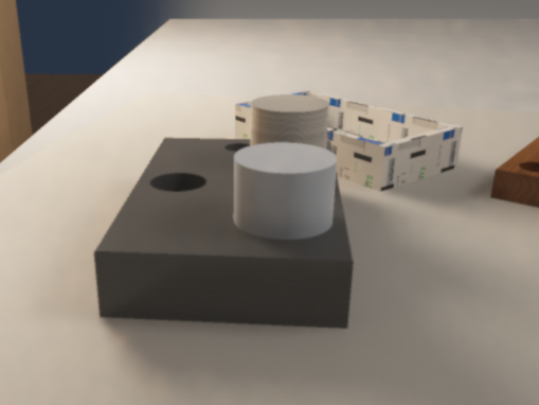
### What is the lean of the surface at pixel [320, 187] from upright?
0 degrees

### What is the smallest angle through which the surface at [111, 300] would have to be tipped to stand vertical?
0 degrees

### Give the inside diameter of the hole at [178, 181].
32 mm

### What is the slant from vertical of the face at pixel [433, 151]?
0 degrees

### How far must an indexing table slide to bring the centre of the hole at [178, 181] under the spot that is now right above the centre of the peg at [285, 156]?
77 mm

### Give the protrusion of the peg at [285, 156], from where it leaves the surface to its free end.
31 mm

